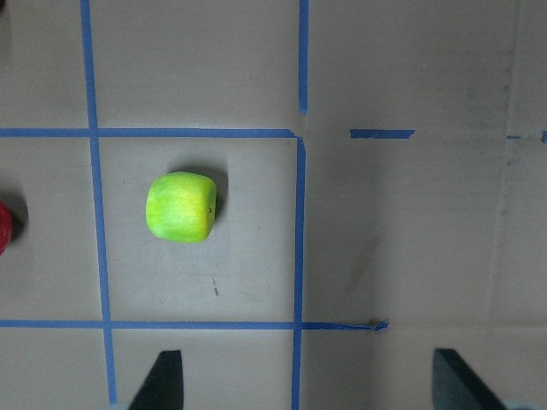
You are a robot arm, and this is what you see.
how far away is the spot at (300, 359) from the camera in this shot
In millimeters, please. 524 millimeters.
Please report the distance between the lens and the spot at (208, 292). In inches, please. 20.0 inches.
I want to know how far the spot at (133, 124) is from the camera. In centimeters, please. 47.1 centimeters.
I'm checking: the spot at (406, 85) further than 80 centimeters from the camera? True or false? False.
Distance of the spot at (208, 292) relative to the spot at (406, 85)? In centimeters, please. 33.9 centimeters.
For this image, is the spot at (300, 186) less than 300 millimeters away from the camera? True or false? False.
